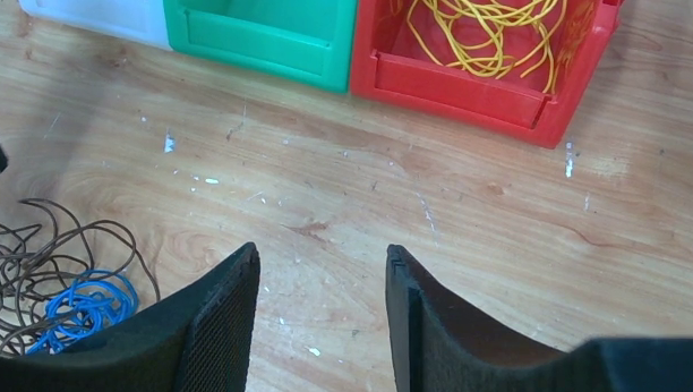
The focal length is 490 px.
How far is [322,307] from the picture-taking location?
28.5 cm

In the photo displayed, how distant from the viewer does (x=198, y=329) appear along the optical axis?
87mm

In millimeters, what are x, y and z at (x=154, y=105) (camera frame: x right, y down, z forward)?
(-133, -62, 335)

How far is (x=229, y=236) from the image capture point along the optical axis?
304mm

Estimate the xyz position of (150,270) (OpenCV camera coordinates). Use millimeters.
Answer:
(-125, 47, 307)

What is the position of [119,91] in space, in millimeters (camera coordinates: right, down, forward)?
(-161, -74, 342)

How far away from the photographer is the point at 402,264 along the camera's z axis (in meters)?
0.12

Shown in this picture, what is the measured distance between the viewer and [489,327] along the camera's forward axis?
0.281 ft

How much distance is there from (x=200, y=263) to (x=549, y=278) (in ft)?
0.68

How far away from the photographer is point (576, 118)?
291mm

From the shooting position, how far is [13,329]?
12.15 inches

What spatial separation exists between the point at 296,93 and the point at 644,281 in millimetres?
234

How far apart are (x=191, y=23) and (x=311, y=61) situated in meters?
0.08

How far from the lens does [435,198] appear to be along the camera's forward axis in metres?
0.29

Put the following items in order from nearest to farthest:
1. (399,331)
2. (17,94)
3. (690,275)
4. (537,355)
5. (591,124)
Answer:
(537,355) < (399,331) < (690,275) < (591,124) < (17,94)

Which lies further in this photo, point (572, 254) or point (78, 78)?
point (78, 78)

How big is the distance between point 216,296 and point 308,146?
217 millimetres

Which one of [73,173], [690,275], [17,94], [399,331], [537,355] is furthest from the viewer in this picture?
[17,94]

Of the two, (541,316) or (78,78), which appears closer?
(541,316)

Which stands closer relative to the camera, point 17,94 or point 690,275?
point 690,275

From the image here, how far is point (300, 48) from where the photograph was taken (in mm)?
279

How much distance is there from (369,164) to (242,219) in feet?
0.28

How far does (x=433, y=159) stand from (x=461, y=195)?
0.03 metres
